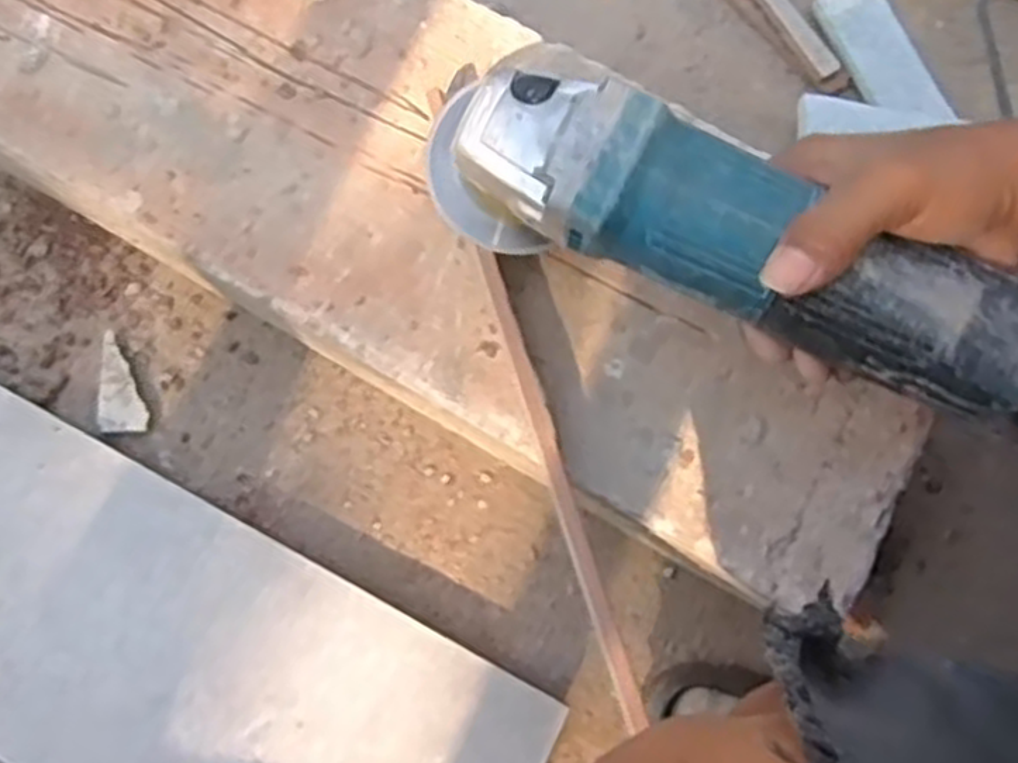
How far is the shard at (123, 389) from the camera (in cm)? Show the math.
Opposite edges: (109, 328), (109, 436)
Physical span ≈ 6.3 cm
Apparent span = 436 − 328 = 108 px
Focal length ≈ 970 px
Depth = focal length × physical span / apparent span = 970 × 6.3 / 108 = 56.6 cm
